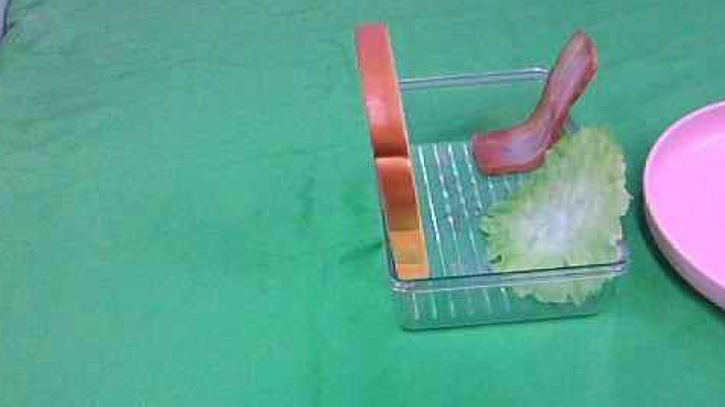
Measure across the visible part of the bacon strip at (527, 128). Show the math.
Physical size ≈ 10.7 cm
Opposite edges: (485, 173), (598, 56)
Size in the image = √((598 - 485)² + (173 - 56)²) = 163 px
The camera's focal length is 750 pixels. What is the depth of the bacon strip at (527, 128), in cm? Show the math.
Distance from the camera = focal length · physical size / size in the image = 750 · 10.7 / 163 = 49.2 cm
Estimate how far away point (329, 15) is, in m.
0.681
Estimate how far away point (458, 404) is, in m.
0.411
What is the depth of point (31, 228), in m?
0.514
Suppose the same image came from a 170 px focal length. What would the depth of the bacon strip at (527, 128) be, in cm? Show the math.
Distance from the camera = focal length · physical size / size in the image = 170 · 10.7 / 163 = 11.2 cm
